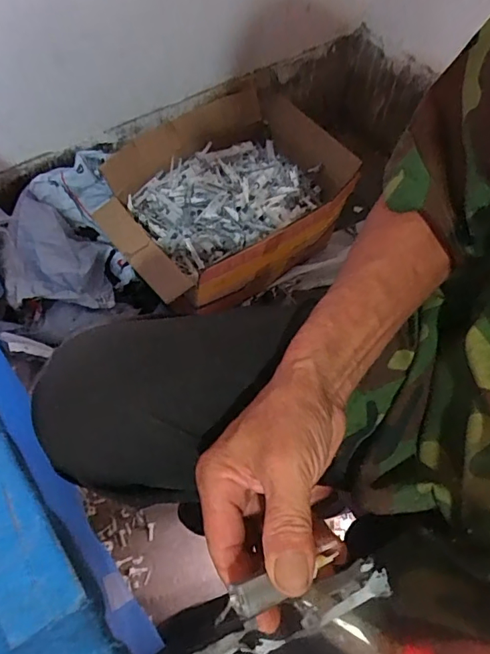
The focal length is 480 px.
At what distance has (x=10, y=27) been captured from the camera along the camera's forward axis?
0.765 meters

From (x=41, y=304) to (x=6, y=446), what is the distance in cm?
68.0

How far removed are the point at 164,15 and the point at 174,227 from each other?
1.342ft

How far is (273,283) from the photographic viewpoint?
3.597ft

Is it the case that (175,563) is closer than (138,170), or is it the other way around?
(175,563)

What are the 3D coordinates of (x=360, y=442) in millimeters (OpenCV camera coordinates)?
(90, 90, 372)

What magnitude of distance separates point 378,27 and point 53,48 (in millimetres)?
815

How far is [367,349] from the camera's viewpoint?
13.03 inches

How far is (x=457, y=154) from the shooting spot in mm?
331

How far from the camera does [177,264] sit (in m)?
0.927

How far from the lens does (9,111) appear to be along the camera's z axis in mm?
883

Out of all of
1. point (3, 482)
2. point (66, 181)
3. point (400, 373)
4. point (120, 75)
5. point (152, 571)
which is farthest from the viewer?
point (120, 75)

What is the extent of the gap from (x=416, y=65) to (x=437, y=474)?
109.7 cm

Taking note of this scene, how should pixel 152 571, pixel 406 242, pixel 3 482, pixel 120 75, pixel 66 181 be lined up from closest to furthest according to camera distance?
pixel 3 482
pixel 406 242
pixel 152 571
pixel 66 181
pixel 120 75

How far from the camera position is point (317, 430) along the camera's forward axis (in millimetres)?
274

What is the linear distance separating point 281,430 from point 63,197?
84.1 centimetres

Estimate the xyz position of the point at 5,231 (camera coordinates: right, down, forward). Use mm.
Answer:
(-438, -175, 873)

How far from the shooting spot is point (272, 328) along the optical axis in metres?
0.361

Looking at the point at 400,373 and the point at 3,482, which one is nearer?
the point at 3,482

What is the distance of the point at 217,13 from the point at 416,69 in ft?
1.619

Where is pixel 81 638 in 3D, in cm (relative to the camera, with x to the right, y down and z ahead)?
(-8.5, 16.2, 25.1)

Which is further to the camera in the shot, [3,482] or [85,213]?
[85,213]

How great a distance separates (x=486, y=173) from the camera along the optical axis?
29.0 centimetres
